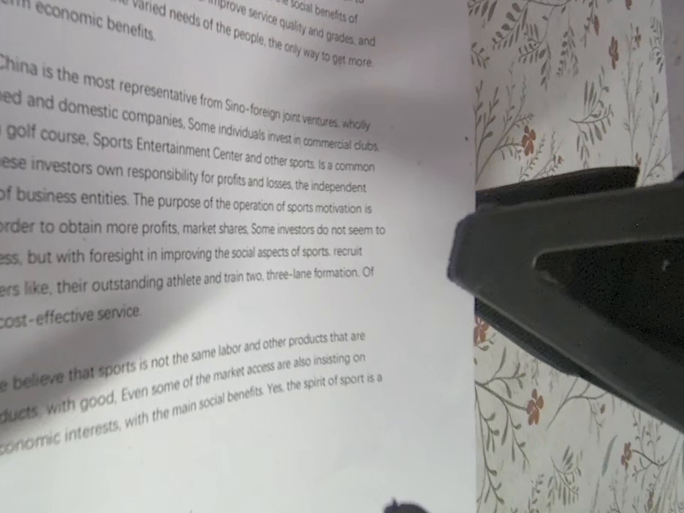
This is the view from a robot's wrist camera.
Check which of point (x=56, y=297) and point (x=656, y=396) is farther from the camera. point (x=656, y=396)
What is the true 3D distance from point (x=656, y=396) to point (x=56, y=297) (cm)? 12.7cm
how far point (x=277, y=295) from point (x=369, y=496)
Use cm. 8.6cm
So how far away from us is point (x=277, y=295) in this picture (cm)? 15.5cm
